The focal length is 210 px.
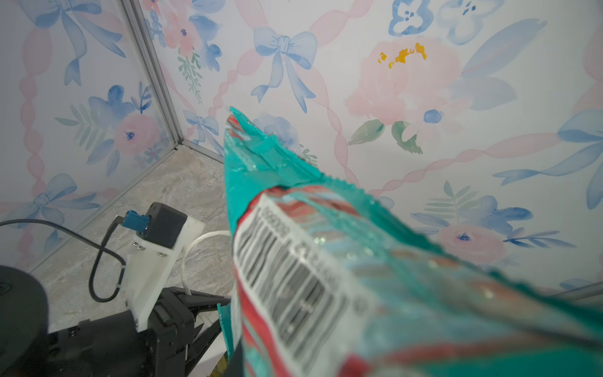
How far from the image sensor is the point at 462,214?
1.647 ft

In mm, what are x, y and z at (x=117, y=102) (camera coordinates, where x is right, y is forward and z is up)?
(-460, 583, 224)

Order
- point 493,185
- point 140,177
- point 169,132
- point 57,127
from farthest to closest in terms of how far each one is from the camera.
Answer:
1. point 169,132
2. point 140,177
3. point 57,127
4. point 493,185

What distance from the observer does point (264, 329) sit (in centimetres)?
6.3

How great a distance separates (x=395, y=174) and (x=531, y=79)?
253mm

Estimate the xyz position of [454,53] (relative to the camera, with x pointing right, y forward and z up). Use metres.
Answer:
(0.270, 0.336, 0.201)

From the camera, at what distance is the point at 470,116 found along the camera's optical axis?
14.84 inches

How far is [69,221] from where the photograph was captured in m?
0.578

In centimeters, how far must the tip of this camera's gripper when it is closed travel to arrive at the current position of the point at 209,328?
17.9

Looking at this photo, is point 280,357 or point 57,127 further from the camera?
point 57,127

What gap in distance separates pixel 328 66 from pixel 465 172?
0.350 m

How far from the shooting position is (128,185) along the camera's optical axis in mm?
657

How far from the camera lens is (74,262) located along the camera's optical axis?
51.0 cm

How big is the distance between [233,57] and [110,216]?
512 mm

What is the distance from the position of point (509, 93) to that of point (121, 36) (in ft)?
2.705

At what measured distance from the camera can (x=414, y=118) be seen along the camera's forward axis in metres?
0.420

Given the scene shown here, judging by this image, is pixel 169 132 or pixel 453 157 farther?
pixel 169 132

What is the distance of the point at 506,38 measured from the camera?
30.3 cm

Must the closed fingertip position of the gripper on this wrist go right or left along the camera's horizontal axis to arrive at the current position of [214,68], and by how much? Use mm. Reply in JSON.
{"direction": "left", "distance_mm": 181}

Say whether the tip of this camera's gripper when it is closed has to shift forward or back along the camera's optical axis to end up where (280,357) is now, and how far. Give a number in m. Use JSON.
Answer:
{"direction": "back", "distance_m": 0.033}

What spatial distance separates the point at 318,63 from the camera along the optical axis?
43.5 centimetres

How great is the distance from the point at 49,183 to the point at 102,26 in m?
0.372

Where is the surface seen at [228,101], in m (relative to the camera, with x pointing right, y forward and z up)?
(-0.163, 0.601, 0.233)

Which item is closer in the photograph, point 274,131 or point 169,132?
point 274,131

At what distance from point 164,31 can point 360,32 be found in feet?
1.596

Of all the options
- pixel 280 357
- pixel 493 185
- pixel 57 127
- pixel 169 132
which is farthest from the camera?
pixel 169 132

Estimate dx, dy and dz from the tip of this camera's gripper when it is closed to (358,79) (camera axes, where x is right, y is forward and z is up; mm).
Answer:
(147, 326, 254)
